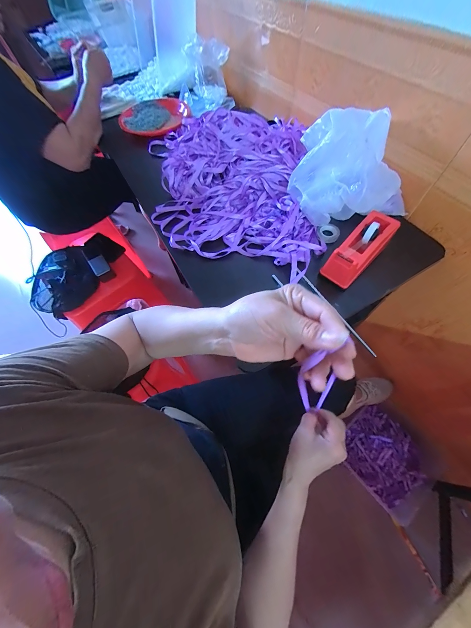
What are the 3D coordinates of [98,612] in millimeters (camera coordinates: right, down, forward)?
(-87, 190, 149)

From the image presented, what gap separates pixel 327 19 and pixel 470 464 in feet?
4.150

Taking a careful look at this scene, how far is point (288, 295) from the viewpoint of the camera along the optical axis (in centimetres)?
22.5

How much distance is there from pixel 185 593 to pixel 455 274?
27.93 inches

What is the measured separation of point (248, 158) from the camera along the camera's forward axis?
0.559m

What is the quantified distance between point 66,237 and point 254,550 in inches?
50.55

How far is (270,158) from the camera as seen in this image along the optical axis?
0.541m

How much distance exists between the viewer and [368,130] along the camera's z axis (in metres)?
0.402

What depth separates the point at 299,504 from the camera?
1.102 ft

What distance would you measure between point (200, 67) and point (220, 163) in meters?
0.601

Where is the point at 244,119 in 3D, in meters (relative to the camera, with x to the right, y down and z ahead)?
(0.023, -0.499, 0.600)

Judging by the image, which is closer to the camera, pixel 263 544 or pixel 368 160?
pixel 263 544

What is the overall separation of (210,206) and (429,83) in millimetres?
450

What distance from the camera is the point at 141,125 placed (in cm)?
84.8

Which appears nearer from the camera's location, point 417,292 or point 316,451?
point 316,451

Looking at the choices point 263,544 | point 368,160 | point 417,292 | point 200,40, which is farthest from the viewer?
point 200,40

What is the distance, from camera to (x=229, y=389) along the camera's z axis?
528 millimetres

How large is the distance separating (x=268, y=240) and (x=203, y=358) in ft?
2.206

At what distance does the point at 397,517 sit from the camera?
800 mm

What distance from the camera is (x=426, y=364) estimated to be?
747mm

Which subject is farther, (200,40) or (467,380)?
(200,40)

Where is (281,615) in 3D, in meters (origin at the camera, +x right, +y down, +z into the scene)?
(0.056, 0.367, 0.285)

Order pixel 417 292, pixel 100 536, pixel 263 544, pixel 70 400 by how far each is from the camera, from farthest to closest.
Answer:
1. pixel 417 292
2. pixel 263 544
3. pixel 70 400
4. pixel 100 536
